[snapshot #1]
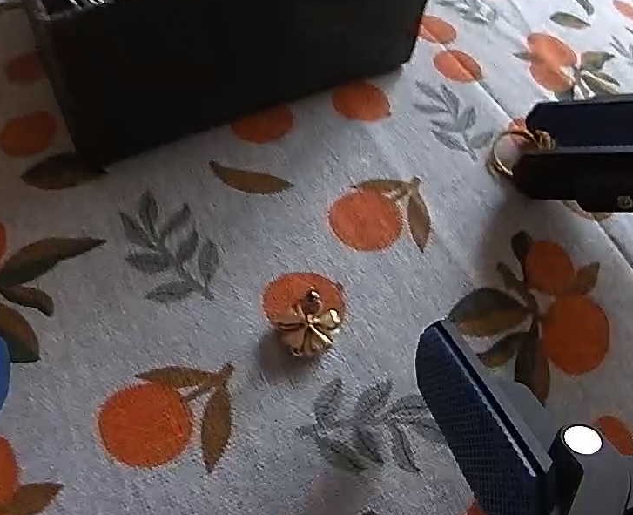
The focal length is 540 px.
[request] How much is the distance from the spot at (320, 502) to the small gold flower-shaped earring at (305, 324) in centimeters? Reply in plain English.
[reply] The 3D distance between the spot at (320, 502) and the small gold flower-shaped earring at (305, 324) comes to 4.4 cm.
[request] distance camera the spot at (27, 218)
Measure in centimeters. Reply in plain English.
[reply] From the lens, the spot at (27, 218) is about 13.9 cm away.
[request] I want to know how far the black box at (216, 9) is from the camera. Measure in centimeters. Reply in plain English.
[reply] Along the camera's viewing axis, the black box at (216, 9) is 12.6 cm out.
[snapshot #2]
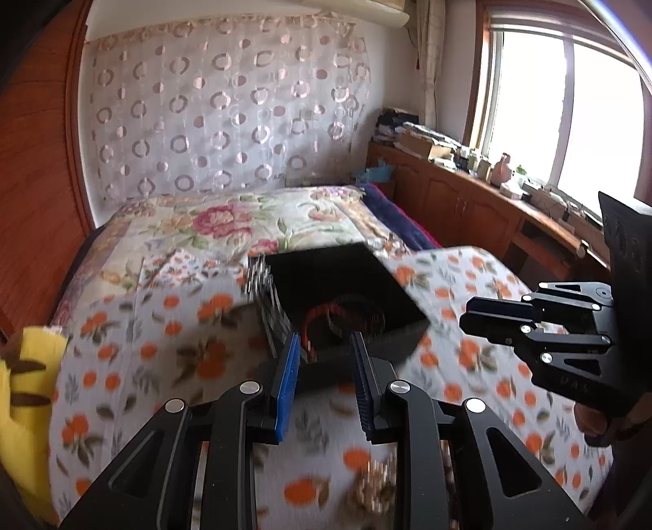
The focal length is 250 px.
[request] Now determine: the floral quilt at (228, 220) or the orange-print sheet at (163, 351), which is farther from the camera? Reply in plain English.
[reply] Depth comparison of the floral quilt at (228, 220) and the orange-print sheet at (163, 351): the farther is the floral quilt.
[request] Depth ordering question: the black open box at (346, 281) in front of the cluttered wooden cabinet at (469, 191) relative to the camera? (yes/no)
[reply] Yes.
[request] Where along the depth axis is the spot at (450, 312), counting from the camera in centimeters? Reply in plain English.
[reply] Looking through the camera, the spot at (450, 312) is about 28.3 cm away.
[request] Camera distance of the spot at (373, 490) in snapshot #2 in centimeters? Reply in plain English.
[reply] The image puts the spot at (373, 490) in snapshot #2 at a depth of 12.8 cm.
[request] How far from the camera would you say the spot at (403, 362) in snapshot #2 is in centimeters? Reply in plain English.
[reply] The spot at (403, 362) in snapshot #2 is at a depth of 22.1 cm.
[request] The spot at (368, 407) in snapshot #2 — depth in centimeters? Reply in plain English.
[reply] From where the picture was taken, the spot at (368, 407) in snapshot #2 is about 7.3 cm away.
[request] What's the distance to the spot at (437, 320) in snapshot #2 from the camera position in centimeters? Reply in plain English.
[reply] The distance from the camera to the spot at (437, 320) in snapshot #2 is 27.1 cm.
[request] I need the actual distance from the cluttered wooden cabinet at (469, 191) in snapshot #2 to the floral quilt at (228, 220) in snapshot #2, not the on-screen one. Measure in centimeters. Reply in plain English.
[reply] Measured in 3D, the distance from the cluttered wooden cabinet at (469, 191) in snapshot #2 to the floral quilt at (228, 220) in snapshot #2 is 131.7 cm.
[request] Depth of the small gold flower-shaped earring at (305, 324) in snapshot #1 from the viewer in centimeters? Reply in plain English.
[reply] The small gold flower-shaped earring at (305, 324) in snapshot #1 is at a depth of 13.2 cm.
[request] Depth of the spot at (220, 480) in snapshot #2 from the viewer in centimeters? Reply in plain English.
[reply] The image puts the spot at (220, 480) in snapshot #2 at a depth of 3.9 cm.
